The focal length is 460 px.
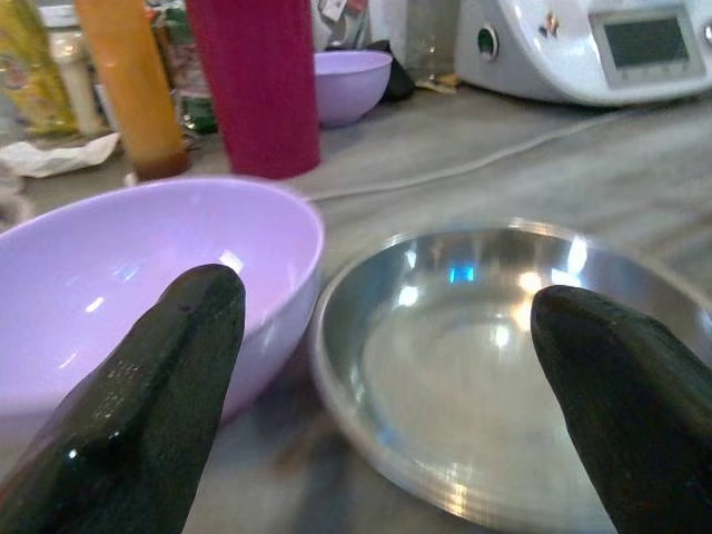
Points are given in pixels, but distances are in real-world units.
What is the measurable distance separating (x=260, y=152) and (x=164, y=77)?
4.35 inches

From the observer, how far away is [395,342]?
0.209 meters

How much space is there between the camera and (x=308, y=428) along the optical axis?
0.182 meters

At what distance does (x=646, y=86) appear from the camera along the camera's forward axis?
474 millimetres

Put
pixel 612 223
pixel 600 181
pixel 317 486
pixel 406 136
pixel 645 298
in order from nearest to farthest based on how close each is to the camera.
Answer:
1. pixel 317 486
2. pixel 645 298
3. pixel 612 223
4. pixel 600 181
5. pixel 406 136

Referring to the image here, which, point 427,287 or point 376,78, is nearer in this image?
point 427,287

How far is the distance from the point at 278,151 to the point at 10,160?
11.58 inches

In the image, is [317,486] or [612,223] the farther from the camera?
[612,223]

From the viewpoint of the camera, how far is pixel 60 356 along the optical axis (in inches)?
7.26

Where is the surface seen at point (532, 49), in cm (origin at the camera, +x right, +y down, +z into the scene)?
(17.5, -22.3, 46.1)

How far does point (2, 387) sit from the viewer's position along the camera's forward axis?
149mm

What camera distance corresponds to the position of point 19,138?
0.515 metres

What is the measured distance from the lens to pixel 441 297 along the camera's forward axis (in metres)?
0.231

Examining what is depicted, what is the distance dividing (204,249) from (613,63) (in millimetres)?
465

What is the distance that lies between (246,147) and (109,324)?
216 millimetres

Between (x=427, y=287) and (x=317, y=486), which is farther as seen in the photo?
(x=427, y=287)

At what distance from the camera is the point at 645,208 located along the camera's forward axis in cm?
31.6

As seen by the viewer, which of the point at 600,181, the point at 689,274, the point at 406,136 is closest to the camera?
the point at 689,274

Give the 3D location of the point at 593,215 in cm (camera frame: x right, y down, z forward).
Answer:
(16.0, -3.7, 31.3)

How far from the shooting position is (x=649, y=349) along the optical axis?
69 mm

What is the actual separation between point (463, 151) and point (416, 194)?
0.327ft

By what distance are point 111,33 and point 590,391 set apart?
40.8 centimetres

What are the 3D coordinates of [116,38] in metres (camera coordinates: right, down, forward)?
(-0.190, -0.178, 0.349)
